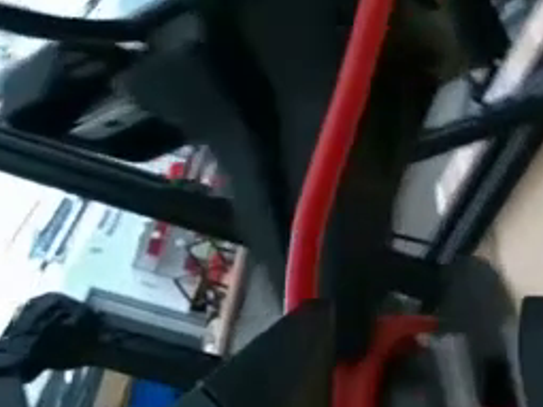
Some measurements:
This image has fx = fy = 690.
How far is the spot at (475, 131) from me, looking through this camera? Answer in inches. 23.0 in
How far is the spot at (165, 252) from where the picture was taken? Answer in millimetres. 4407 mm
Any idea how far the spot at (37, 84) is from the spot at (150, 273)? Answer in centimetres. 425.1 cm
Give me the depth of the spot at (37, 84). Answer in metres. 0.198 m
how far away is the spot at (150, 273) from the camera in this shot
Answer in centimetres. 437.1 cm
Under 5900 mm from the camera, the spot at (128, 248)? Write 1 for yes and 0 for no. 1
